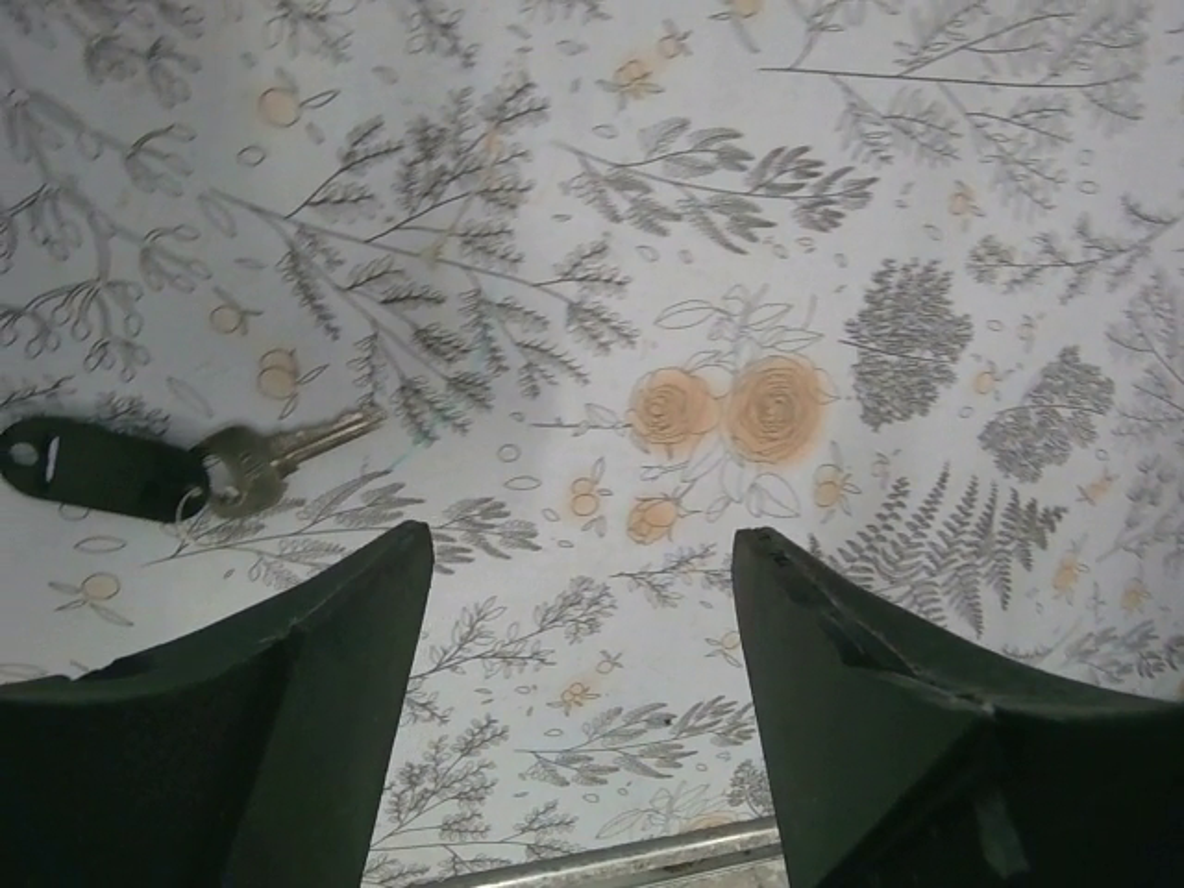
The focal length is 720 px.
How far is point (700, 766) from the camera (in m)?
0.290
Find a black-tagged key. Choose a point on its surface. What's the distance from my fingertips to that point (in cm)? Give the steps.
Where the fingertips would meet: pixel (578, 543), depth ~ 14.9 cm
Black-tagged key: pixel (60, 461), depth ~ 17.9 cm
Ahead = object depth - fingertip depth = 17.9 - 14.9 = 3.0 cm
Right of the fingertips ~ -13.1 cm
Down from the fingertips ~ -1.7 cm
Straight-line distance = sqrt(ahead**2 + right**2 + down**2) = sqrt(3.0**2 + (-13.1)**2 + (-1.7)**2) = 13.5 cm
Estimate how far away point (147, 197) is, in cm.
17.2
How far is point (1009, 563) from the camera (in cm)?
32.1
